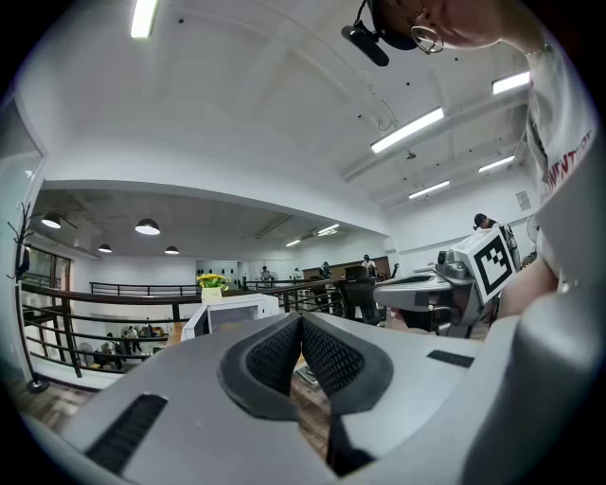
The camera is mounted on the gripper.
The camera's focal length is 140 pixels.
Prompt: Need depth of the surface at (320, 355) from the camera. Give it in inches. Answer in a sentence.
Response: The surface at (320, 355) appears at a camera distance of 3.1 in.

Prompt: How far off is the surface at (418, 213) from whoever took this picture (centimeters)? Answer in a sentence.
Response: The distance from the camera to the surface at (418, 213) is 410.2 cm.

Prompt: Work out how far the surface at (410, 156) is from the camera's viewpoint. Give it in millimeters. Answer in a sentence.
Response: Seen from the camera, the surface at (410, 156) lies at a depth of 1944 mm.

